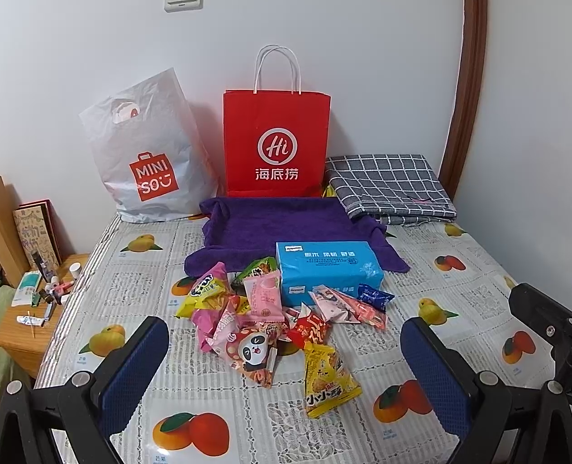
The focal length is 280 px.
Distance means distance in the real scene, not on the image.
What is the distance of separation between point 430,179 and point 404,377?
615mm

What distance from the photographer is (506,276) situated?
1.499 feet

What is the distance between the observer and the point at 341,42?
0.562 meters

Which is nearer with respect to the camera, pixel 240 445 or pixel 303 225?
pixel 240 445

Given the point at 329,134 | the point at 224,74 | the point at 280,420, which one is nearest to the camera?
the point at 280,420

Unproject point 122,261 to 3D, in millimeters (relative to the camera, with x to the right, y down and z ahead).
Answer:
(-305, 53, 456)

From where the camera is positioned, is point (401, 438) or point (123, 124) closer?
point (401, 438)

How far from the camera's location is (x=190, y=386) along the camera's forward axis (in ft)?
0.903

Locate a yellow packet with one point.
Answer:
[329,380]

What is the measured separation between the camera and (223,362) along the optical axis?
12.07 inches

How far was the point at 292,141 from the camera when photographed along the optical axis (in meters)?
0.578

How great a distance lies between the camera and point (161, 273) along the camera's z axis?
443 mm

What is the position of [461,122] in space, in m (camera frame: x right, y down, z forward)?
(0.541, -0.343, 0.690)

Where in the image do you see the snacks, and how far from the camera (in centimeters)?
(263, 314), 34.3 centimeters

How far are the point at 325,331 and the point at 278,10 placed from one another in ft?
2.181

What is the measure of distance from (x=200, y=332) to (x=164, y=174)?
1.159ft

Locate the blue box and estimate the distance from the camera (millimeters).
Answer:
(329, 271), 387 millimeters

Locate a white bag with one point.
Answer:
(145, 151)

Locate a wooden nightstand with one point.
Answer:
[25,332]

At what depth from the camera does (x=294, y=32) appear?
1.752 feet

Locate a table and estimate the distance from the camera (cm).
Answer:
(462,269), 49.4 cm

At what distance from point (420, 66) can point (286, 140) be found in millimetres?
467

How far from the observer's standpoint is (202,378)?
11.26 inches
